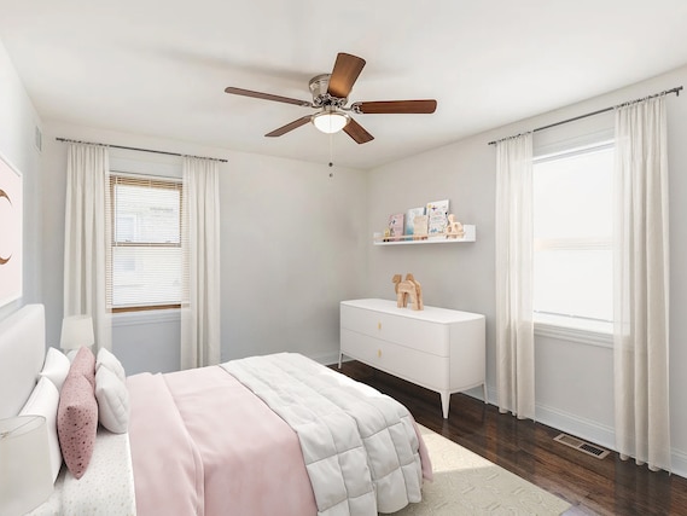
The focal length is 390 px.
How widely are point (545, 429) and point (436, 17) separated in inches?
122

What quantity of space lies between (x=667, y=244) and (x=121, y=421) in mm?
3294

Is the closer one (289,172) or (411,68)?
(411,68)

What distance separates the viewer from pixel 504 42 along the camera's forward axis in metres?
2.21

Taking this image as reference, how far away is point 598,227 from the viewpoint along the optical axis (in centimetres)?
307

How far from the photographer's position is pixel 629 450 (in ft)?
9.00

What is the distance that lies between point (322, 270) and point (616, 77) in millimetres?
3426

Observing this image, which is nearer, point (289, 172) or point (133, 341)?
point (133, 341)

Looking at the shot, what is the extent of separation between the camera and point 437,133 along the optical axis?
3781 mm

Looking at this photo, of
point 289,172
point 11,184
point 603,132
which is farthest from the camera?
point 289,172

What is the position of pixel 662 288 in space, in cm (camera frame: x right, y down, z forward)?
(205, 19, 258)

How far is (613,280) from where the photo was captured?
2.82m

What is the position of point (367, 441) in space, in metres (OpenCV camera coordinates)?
(0.12, 0.97, 2.04)

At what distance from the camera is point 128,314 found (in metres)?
3.72

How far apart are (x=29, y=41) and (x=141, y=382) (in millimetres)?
2092

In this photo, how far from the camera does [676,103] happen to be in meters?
2.59

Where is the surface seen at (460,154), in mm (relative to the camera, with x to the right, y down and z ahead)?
(1194, -1065, 4005)

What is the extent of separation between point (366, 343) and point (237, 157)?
2.53m

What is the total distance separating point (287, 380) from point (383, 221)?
293 cm

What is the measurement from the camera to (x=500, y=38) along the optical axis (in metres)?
2.16

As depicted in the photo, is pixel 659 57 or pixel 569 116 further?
pixel 569 116

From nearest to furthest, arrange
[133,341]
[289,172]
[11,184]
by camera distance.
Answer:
1. [11,184]
2. [133,341]
3. [289,172]

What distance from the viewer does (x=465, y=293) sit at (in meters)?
3.97
